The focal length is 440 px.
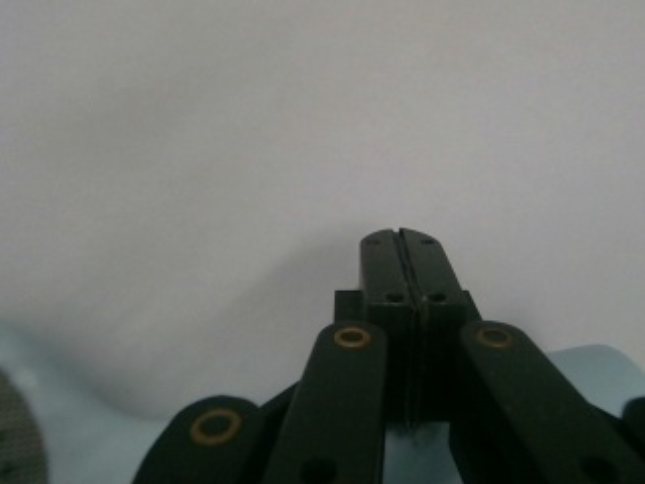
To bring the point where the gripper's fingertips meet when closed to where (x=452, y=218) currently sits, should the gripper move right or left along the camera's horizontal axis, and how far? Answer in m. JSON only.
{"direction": "right", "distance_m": 0.020}

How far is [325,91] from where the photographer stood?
0.440ft

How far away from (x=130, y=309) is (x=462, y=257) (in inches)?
3.40

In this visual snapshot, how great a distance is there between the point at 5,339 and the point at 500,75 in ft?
0.515

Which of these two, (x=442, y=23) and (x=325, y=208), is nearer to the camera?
(x=325, y=208)

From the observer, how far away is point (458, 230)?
12.1 cm

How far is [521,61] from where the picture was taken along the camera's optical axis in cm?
14.4

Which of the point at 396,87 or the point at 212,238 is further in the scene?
the point at 396,87

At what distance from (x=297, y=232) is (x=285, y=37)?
0.067 meters

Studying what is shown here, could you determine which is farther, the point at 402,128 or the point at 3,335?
the point at 402,128

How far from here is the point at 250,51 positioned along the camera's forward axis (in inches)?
5.41

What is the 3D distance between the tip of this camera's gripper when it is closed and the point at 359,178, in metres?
0.029

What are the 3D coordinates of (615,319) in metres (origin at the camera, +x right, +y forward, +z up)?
(0.081, 0.115, -0.021)

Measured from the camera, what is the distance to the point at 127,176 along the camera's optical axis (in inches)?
4.73

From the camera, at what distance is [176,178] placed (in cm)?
12.1

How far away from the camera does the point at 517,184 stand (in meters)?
0.127

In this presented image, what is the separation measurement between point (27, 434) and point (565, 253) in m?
0.135

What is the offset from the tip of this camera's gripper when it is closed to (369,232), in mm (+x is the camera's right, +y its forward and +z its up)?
(-4, 7, 10)

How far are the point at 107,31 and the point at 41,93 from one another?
0.091 feet

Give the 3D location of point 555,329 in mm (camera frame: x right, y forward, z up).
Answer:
(63, 113, -24)

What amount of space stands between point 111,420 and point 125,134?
7.4 cm

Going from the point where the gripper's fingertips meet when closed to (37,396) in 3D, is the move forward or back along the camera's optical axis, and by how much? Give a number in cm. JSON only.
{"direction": "back", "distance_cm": 2.1}

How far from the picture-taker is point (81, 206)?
0.116 metres

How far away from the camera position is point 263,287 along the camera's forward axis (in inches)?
4.40

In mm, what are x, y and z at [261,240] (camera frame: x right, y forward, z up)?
(-16, 116, 0)
